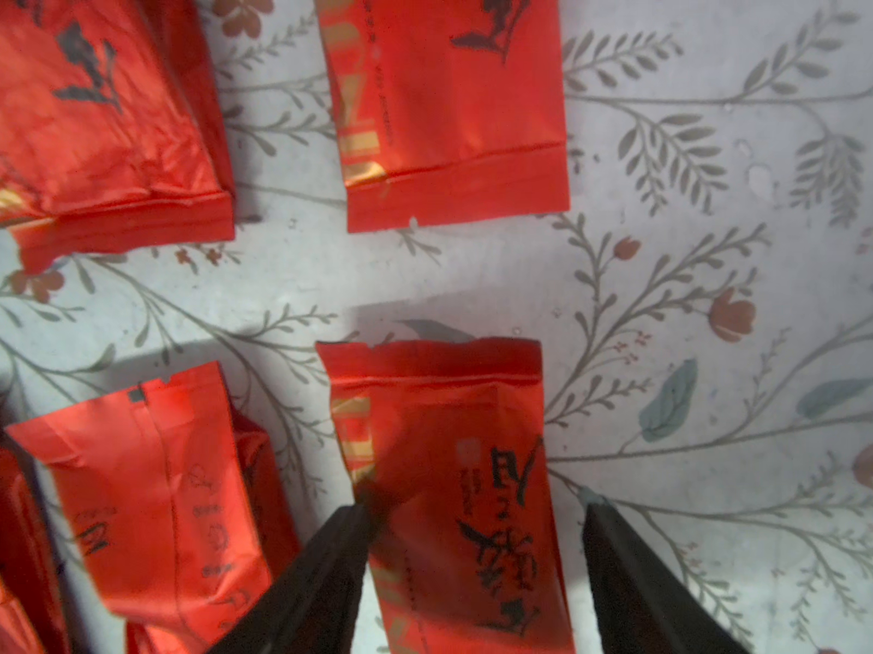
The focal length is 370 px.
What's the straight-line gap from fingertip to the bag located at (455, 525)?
0.7 centimetres.
